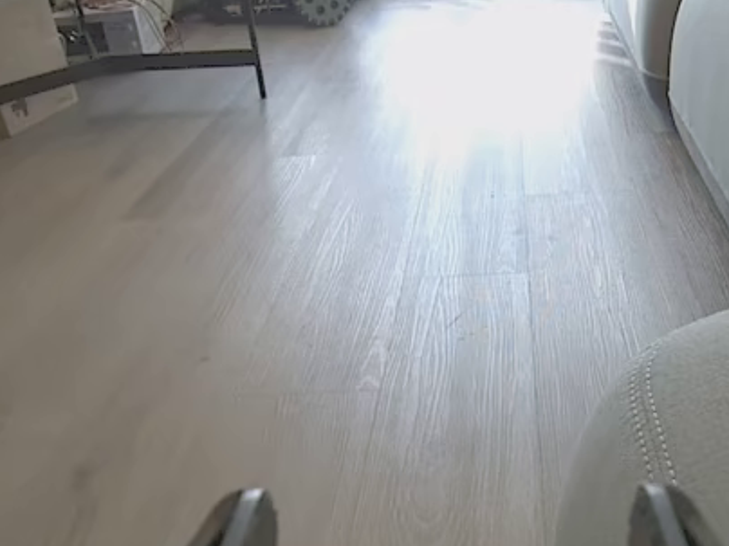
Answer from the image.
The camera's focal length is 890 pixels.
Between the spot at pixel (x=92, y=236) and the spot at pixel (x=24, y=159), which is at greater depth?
spot at pixel (x=24, y=159)
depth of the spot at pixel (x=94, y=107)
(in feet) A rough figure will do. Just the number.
8
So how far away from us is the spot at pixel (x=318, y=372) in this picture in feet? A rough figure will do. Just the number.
4
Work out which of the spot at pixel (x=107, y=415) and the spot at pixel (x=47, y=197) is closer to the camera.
spot at pixel (x=107, y=415)
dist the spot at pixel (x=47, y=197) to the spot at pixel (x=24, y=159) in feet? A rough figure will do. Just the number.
1
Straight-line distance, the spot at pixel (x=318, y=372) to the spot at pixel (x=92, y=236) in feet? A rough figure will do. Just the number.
2
